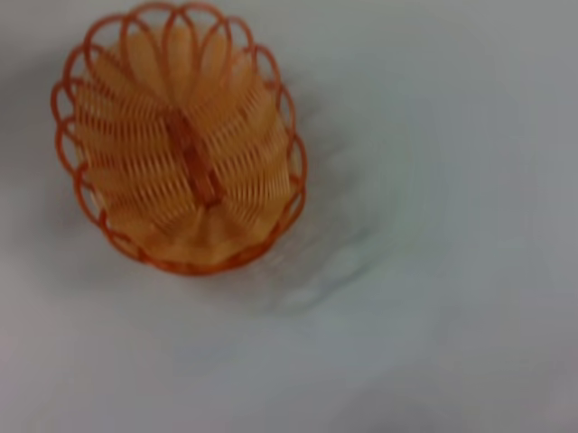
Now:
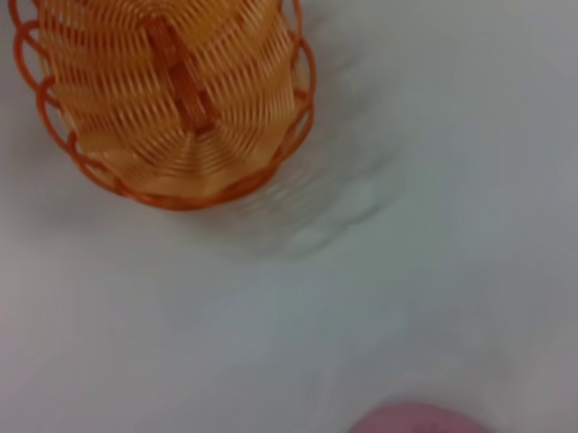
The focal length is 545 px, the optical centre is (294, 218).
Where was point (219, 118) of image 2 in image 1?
[226, 195]
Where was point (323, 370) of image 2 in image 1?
[315, 416]
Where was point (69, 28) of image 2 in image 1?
[99, 120]
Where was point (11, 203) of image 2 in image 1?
[44, 269]
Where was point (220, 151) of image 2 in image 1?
[227, 223]
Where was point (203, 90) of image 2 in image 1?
[212, 170]
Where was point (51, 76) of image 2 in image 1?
[85, 162]
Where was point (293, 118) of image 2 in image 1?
[288, 197]
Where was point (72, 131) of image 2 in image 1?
[103, 209]
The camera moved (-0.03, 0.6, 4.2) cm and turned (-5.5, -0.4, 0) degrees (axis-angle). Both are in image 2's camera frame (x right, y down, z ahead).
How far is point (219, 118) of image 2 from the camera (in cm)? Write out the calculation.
In image 1: (226, 195)
Lens distortion: small
Corrected for the turn = (226, 195) rotated by (5.5, 0.4, 0) degrees = (229, 142)
Disparity in y = 142 - 118 = 24 px
Pixels from centre = 142 - 218 = -76 px
Depth = (focal length * move down - pixels from centre * move ahead) / disparity = (545 * 0.6 - (-76) * 4.2) / 24 = (327 - (-319.2)) / 24 = 646.2 / 24 = 26.9 cm
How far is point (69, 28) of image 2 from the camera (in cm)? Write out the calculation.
In image 1: (99, 120)
Lens distortion: small
Corrected for the turn = (99, 120) rotated by (5.5, 0.4, 0) degrees = (99, 65)
Disparity in y = 65 - 28 = 37 px
Pixels from centre = 65 - 218 = -153 px
Depth = (focal length * move down - pixels from centre * move ahead) / disparity = (545 * 0.6 - (-153) * 4.2) / 37 = (327 - (-642.6)) / 37 = 969.6 / 37 = 26.2 cm
